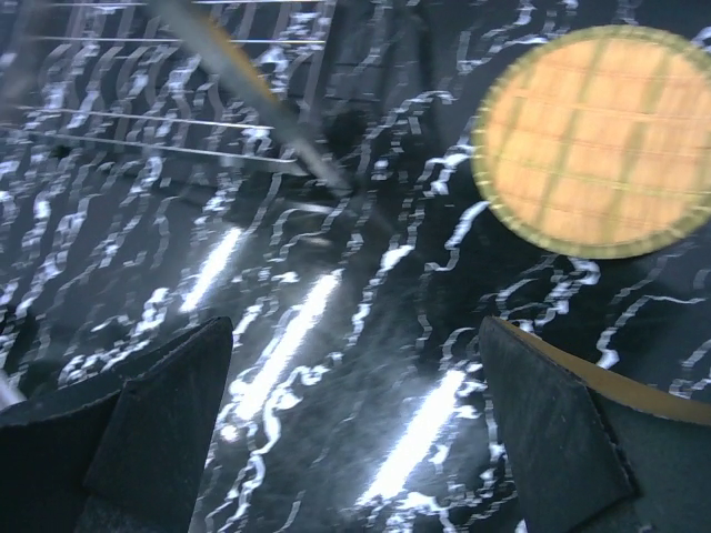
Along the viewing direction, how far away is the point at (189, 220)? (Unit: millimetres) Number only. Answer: 444
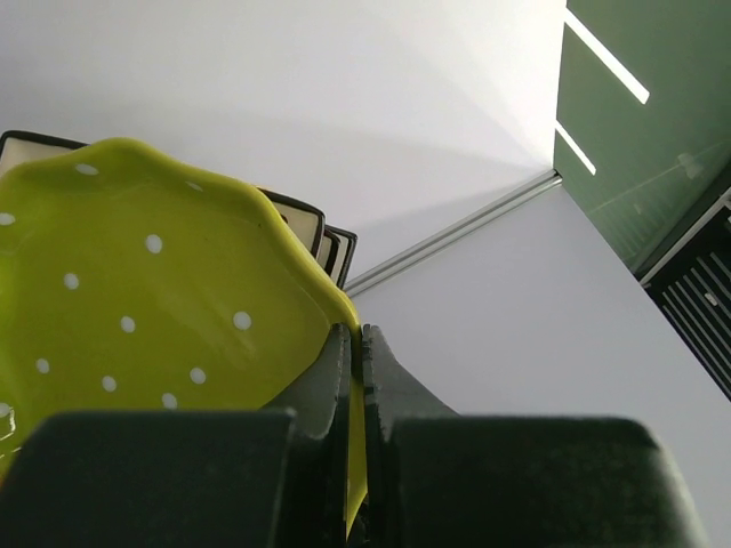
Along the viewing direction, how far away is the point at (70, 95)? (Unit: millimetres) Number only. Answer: 409
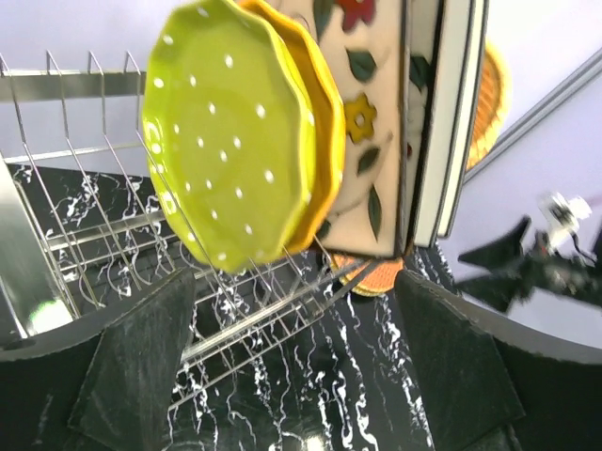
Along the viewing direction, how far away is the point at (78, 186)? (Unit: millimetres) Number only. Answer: 639
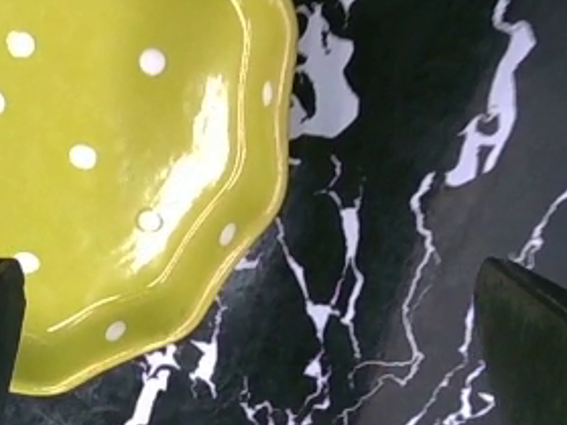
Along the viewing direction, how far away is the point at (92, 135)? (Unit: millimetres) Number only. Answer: 238
